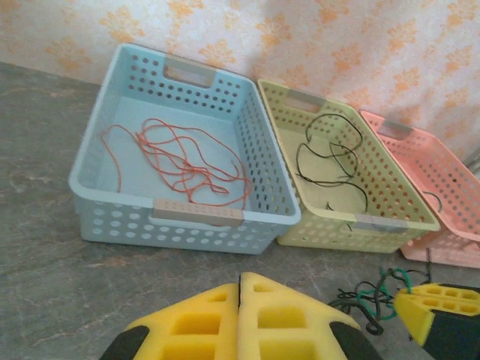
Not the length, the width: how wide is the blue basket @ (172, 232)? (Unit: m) ~0.21 m
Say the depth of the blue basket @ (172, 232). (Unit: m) ~0.28 m
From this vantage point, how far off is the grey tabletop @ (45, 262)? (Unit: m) ~0.26 m
